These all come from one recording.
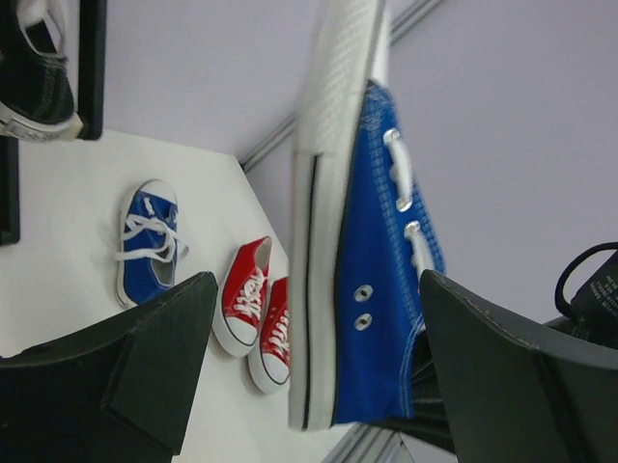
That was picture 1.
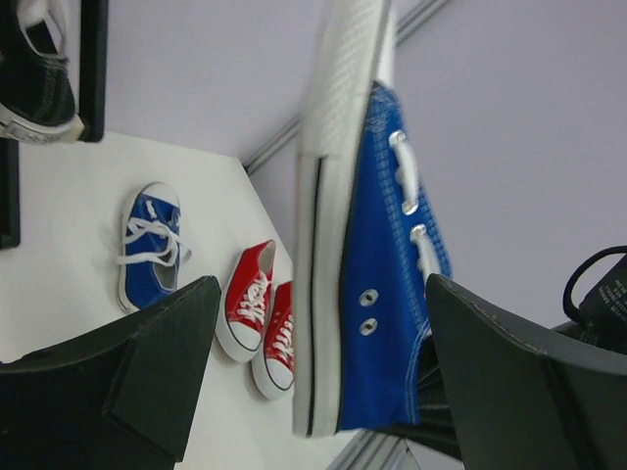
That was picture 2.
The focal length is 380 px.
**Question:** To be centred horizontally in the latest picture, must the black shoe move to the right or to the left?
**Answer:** right

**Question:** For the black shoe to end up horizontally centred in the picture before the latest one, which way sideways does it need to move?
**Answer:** right

